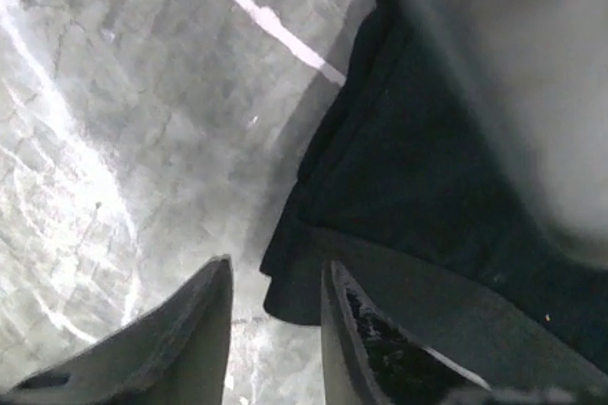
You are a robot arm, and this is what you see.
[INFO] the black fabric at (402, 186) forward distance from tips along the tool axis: 3.5 centimeters
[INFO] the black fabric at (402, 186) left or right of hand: Right
